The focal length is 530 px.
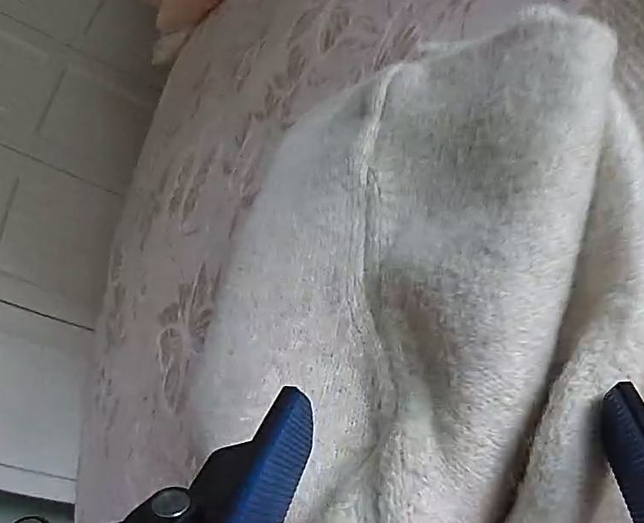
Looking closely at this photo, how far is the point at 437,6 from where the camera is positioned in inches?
13.65

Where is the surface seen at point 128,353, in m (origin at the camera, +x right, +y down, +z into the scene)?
(-0.247, 0.111, 0.634)

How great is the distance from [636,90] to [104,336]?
0.768 m

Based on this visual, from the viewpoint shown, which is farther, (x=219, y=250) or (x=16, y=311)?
(x=16, y=311)

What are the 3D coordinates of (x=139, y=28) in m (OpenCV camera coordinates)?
(-0.669, -0.779, 1.652)

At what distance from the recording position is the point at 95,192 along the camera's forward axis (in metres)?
1.482

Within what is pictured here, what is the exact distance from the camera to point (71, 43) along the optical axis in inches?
58.32

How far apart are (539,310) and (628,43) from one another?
10.7 centimetres

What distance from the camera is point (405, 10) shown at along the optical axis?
37.9 cm

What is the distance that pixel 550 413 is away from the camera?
117mm

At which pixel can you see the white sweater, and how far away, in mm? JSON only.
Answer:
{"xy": [539, 288], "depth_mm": 125}

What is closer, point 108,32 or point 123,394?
point 123,394

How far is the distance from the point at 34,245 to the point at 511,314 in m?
1.470

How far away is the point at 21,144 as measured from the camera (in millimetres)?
1341

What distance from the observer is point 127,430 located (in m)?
0.568

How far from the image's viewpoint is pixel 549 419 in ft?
0.383

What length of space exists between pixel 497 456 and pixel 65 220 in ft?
4.943

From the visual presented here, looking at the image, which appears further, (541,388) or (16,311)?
(16,311)
